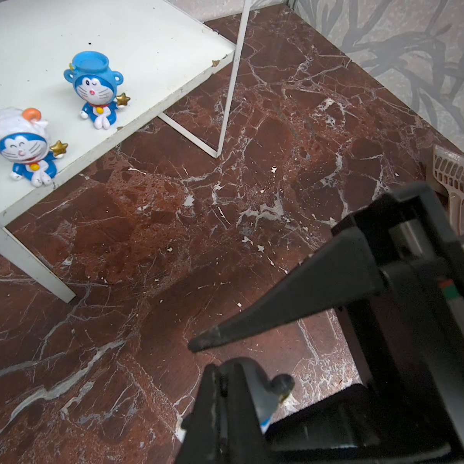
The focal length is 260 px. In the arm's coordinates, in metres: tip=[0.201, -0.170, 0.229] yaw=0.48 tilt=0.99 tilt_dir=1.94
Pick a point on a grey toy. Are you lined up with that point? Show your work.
Grey toy: at (270, 391)
Going straight down, the gripper lands at: (190, 387)
Gap right in the image ≈ 0.020 m
Gap up in the image ≈ -0.003 m
Image right, in the arm's axes = (cos(yaw), sin(yaw)) = (cos(0.48), sin(0.48)) = (0.887, 0.462)
Image up, in the arm's axes = (-sin(yaw), cos(yaw)) = (-0.462, 0.887)
Move = gap right × image right + gap up × image up = 0.020 × (0.887, 0.462) + (-0.003) × (-0.462, 0.887) = (0.019, 0.007) m
New position = tip + move = (0.201, -0.170) + (0.019, 0.007) = (0.220, -0.163) m
Distance to move = √(0.019² + 0.007²) = 0.02025 m
Lined up (within 0.02 m)? 0.02025 ≥ 0.02, so no
